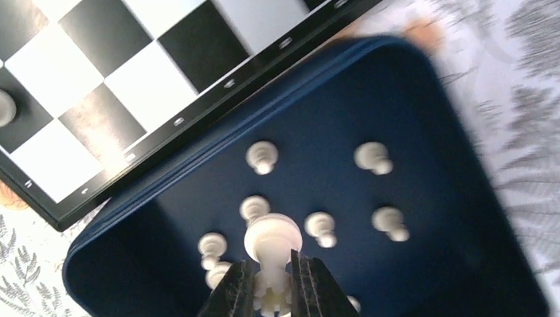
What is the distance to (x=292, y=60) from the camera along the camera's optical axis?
0.166m

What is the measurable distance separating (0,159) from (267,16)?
0.151m

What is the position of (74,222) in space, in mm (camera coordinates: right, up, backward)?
(-112, -35, -183)

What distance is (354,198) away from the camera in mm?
209

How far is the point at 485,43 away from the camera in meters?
0.187

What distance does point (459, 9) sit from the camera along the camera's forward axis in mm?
180

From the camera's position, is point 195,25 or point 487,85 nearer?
point 195,25

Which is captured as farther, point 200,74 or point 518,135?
point 518,135

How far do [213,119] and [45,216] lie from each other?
0.105 meters

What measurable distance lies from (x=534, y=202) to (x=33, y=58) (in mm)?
298

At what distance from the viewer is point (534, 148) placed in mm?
211

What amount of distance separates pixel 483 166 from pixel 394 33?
0.269 feet

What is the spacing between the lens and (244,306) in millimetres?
75

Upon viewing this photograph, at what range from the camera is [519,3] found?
0.182m

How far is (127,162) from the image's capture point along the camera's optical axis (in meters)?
0.174

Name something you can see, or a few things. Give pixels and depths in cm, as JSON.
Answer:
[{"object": "dark blue tray", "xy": [450, 281], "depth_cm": 23.6}]

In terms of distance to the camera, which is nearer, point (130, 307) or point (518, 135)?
point (130, 307)

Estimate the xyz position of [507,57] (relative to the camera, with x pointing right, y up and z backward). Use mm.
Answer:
(127, 56, -191)
